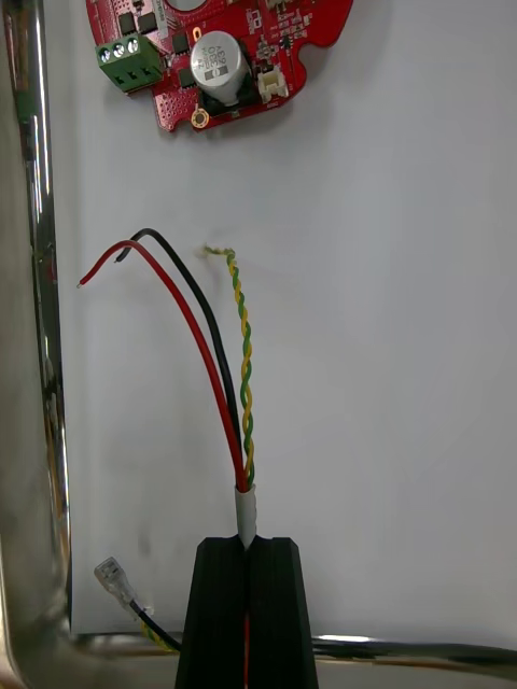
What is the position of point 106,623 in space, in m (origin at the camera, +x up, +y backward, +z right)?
(-0.124, -0.186, -0.063)

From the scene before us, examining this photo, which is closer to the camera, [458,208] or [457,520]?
[458,208]

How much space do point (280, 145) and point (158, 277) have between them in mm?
64

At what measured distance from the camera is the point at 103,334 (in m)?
0.164

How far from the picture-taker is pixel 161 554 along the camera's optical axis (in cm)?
18.0

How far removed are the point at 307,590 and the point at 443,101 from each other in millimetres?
196

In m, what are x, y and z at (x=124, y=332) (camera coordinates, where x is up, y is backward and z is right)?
(0.005, -0.164, -0.048)

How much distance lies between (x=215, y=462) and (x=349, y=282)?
0.087m

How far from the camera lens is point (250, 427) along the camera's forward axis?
6.51 inches

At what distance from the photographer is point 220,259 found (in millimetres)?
156

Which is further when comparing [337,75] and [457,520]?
[457,520]

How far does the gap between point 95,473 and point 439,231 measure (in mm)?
163

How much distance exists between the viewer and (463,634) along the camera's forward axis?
0.594ft

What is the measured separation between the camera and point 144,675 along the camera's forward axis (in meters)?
0.174

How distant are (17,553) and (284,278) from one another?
0.144 metres

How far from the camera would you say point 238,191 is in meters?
0.152

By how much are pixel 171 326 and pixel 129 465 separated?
6.1 cm

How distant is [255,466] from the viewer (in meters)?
0.171

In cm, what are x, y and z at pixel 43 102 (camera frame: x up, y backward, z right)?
(8.5, -14.9, -7.3)

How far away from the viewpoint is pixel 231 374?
16.4 cm

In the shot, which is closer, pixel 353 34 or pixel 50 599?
pixel 353 34
